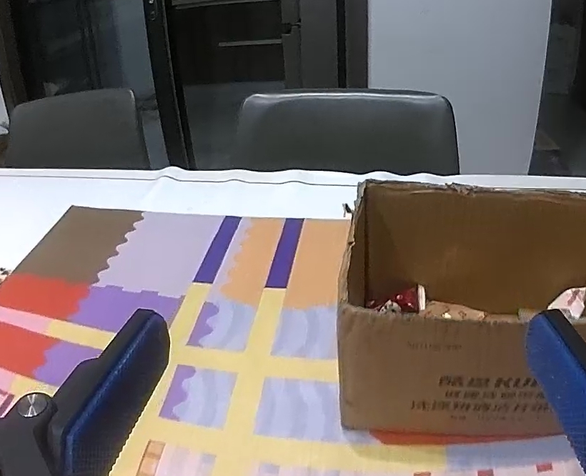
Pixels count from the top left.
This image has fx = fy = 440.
the point at (131, 129) distance from the open cardboard box at (496, 389) (inches):
31.6
farther target (the patterned tablecloth at (239, 389), the open cardboard box at (496, 389)):
patterned tablecloth
the point at (95, 379) camera distance (inches):
3.2
